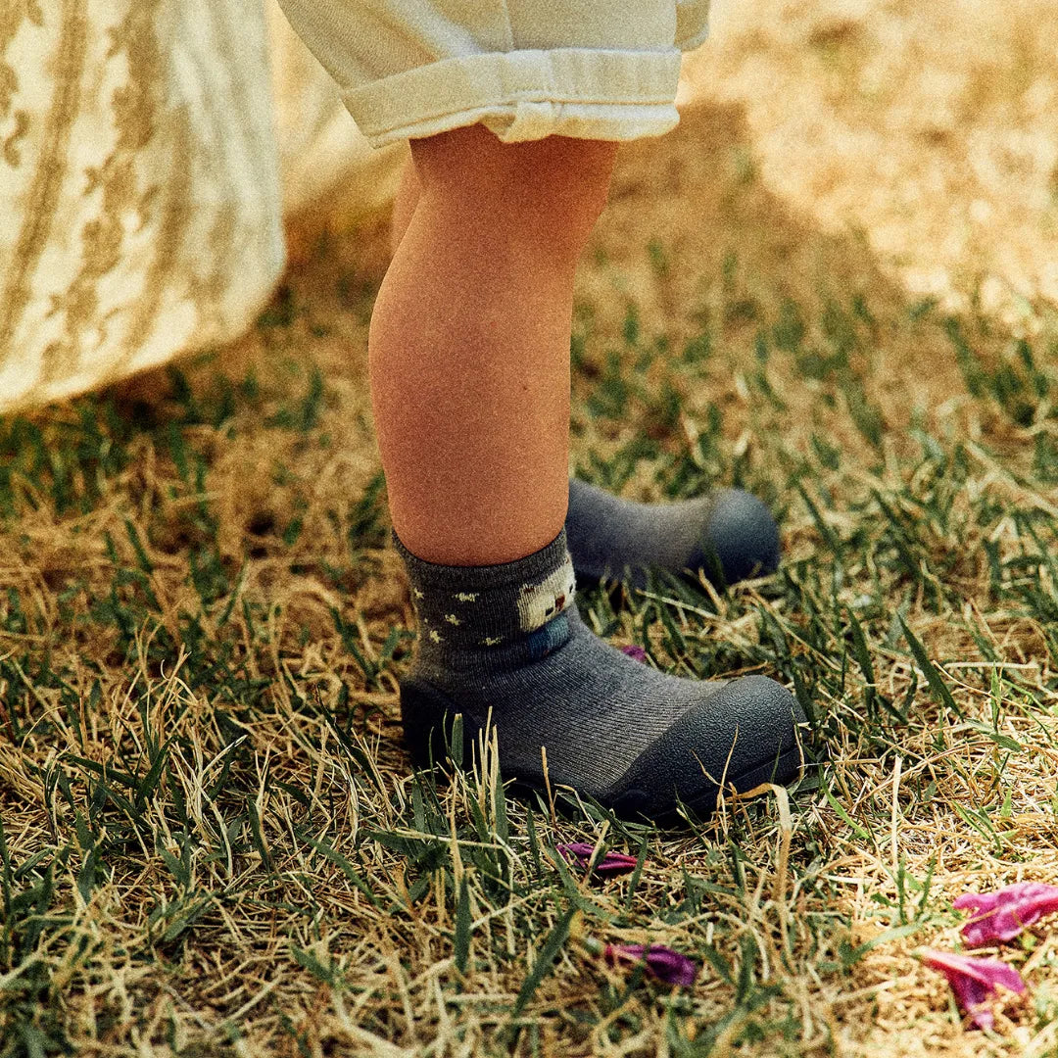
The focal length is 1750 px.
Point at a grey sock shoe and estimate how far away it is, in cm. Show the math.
Position in the image: (581, 696)
Edges: (422, 629), (791, 778)
Size in the image = √((791 - 422)² + (778 - 629)²) = 398 px
Actual size ≈ 14.2 cm
Distance from the camera = focal length · actual size / size in the image = 1750 · 14.2 / 398 = 62.4 cm
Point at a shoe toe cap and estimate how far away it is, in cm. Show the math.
Position in the image: (716, 750)
Edges: (615, 809), (798, 705)
Size in the image = √((798 - 615)² + (809 - 705)²) = 210 px
Actual size ≈ 7.4 cm
Distance from the camera = focal length · actual size / size in the image = 1750 · 7.4 / 210 = 61.7 cm
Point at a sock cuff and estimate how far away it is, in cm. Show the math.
Position in the image: (486, 572)
Edges: (409, 572), (568, 559)
Size in the image = √((568 - 409)² + (572 - 559)²) = 160 px
Actual size ≈ 5.6 cm
Distance from the camera = focal length · actual size / size in the image = 1750 · 5.6 / 160 = 61.2 cm
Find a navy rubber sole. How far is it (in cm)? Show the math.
Position in the image: (648, 772)
Edges: (407, 738), (803, 763)
Size in the image = √((803 - 407)² + (763 - 738)²) = 397 px
Actual size ≈ 14.1 cm
Distance from the camera = focal length · actual size / size in the image = 1750 · 14.1 / 397 = 62.2 cm
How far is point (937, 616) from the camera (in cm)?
72.4
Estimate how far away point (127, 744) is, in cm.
66.5
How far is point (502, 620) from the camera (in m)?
0.62
